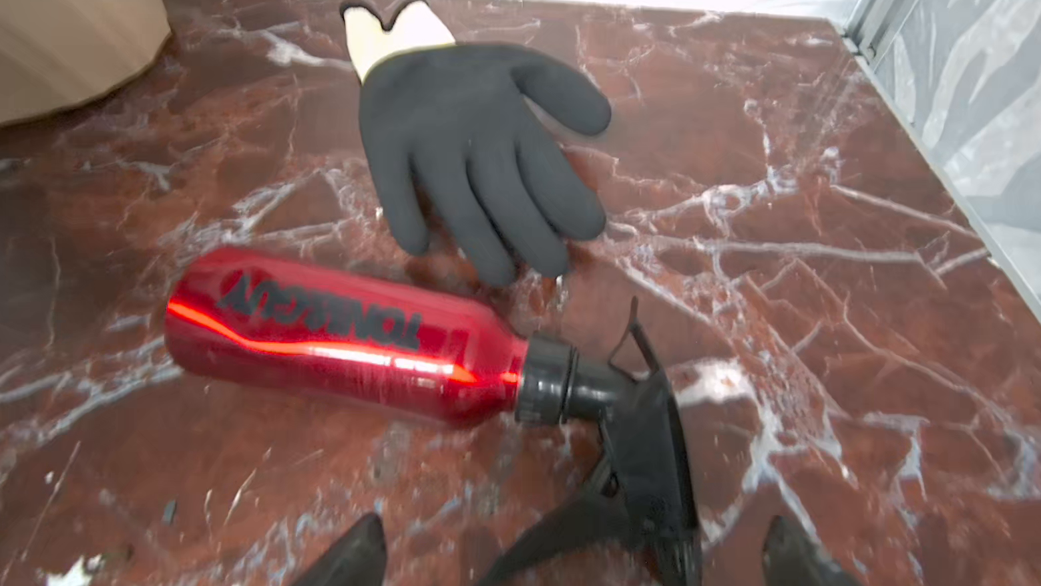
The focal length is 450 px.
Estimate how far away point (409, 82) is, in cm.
25.3
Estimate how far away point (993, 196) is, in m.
0.34
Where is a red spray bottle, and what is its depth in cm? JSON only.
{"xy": [276, 323], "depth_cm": 15.1}
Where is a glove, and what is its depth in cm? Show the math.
Location: (449, 128)
Opposite edges: (366, 154), (609, 117)
Size in the image = sqrt((609 - 366)^2 + (154 - 117)^2) = 246 px
Physical size ≈ 13.1 cm
Depth = focal length * physical size / size in the image = 450 * 13.1 / 246 = 24.0 cm
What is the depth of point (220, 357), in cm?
15.3
